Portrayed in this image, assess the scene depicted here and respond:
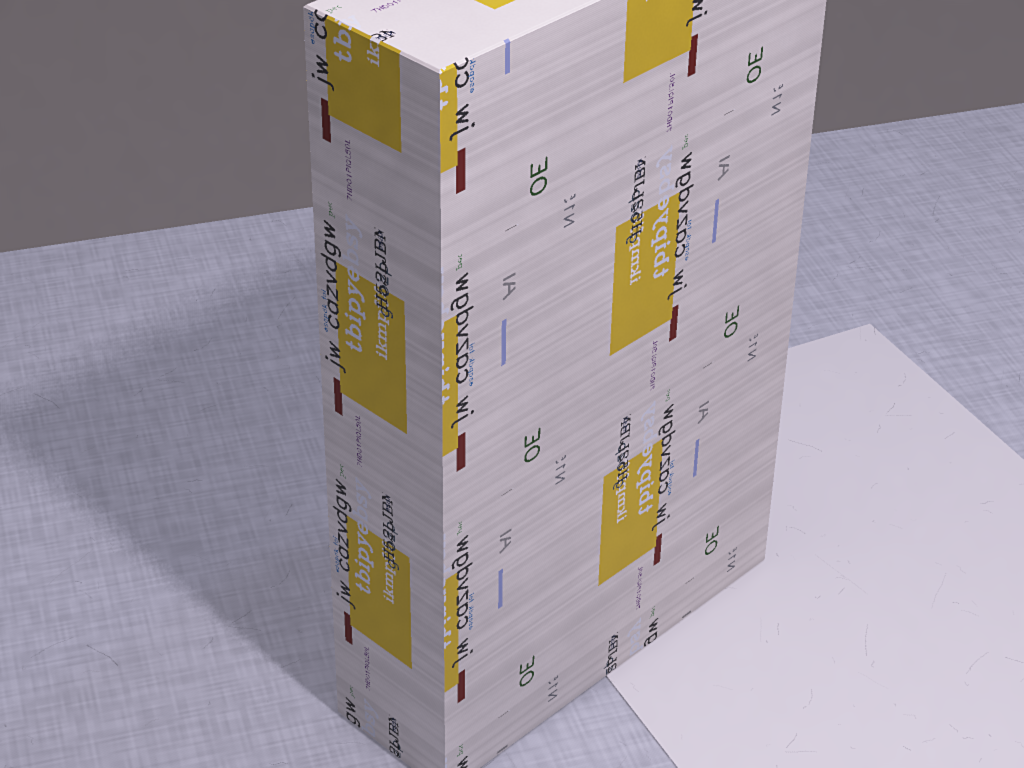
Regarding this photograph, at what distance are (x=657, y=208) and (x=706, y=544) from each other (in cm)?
18.0

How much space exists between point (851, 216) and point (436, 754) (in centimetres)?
45.6

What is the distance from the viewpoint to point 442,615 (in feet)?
2.380

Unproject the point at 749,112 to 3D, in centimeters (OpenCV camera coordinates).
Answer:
(8.2, -9.3, 72.9)

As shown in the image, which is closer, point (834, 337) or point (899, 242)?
point (834, 337)

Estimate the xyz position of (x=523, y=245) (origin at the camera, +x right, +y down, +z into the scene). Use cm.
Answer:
(0.4, -4.4, 66.7)

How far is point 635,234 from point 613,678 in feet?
0.665

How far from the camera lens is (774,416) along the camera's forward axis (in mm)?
837

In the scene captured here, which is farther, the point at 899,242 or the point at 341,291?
the point at 899,242

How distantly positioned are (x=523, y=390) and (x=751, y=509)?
0.615 feet

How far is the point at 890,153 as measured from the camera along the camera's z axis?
116.3 cm

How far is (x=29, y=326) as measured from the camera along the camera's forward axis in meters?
1.018

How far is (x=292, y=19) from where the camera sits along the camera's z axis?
319.2cm

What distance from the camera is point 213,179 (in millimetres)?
2811

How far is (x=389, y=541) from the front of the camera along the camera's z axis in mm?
730

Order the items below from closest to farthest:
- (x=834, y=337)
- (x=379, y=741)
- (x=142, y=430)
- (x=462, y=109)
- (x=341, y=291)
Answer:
(x=462, y=109), (x=341, y=291), (x=379, y=741), (x=142, y=430), (x=834, y=337)

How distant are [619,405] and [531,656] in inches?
4.03

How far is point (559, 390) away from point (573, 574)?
0.090 metres

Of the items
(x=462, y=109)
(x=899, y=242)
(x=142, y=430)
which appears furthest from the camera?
(x=899, y=242)

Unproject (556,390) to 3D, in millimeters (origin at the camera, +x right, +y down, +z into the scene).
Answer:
(15, 2, 716)

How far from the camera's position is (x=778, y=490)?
3.028 ft

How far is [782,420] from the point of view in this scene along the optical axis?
37.95 inches

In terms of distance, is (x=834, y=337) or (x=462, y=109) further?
(x=834, y=337)
